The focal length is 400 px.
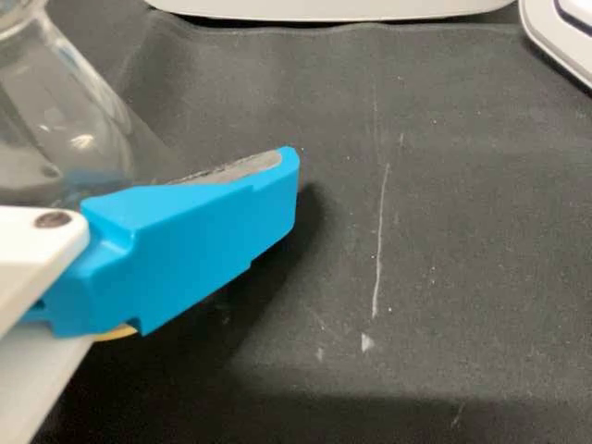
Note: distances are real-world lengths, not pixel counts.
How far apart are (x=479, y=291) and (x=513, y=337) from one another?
18 millimetres

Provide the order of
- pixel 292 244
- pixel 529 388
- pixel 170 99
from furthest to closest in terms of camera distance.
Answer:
pixel 170 99
pixel 292 244
pixel 529 388

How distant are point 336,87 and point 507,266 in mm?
138

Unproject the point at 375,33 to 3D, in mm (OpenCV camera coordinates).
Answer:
(52, -125, 270)

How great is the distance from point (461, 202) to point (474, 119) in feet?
0.201

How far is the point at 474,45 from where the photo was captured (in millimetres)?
255

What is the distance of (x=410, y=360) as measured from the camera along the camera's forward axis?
128 millimetres

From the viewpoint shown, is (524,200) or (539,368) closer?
(539,368)

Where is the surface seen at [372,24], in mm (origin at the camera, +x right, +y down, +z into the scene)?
(52, -135, 278)

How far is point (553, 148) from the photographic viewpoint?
0.617 ft

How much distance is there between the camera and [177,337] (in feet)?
0.449

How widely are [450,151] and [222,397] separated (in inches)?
5.73

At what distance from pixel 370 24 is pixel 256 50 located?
3.16 inches

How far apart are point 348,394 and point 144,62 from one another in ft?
0.770

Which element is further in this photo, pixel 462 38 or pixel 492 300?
pixel 462 38

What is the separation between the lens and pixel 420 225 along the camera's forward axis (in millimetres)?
163

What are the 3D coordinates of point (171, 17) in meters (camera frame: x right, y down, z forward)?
(-0.091, -0.149, 0.297)

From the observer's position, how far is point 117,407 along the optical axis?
0.123 metres

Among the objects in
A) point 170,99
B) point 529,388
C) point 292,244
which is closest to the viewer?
point 529,388

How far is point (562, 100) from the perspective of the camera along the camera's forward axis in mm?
214

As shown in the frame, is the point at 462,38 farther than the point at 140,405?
Yes

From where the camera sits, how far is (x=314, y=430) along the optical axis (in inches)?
4.58

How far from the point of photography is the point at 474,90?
225mm
